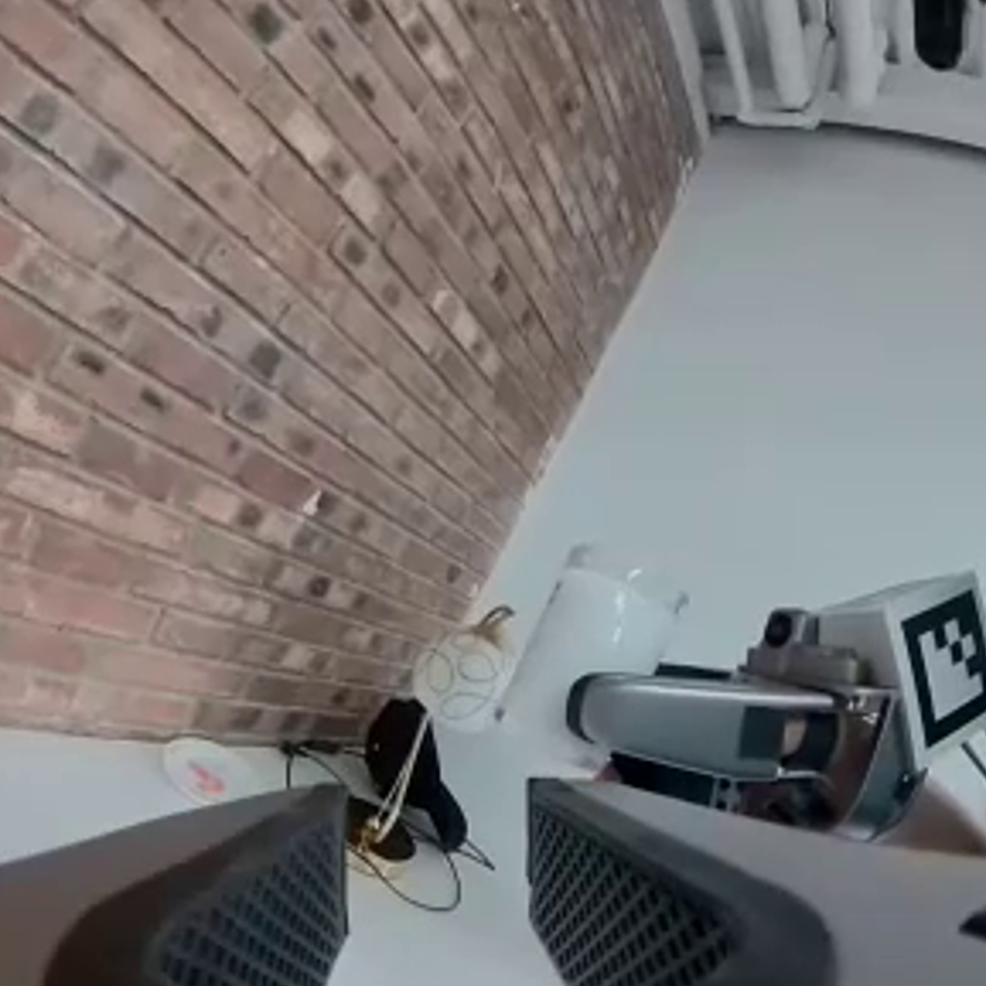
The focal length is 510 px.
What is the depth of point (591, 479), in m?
1.096
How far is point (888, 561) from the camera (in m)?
0.766
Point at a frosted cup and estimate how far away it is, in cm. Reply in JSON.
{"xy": [612, 612], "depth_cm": 19.2}
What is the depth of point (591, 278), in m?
1.014
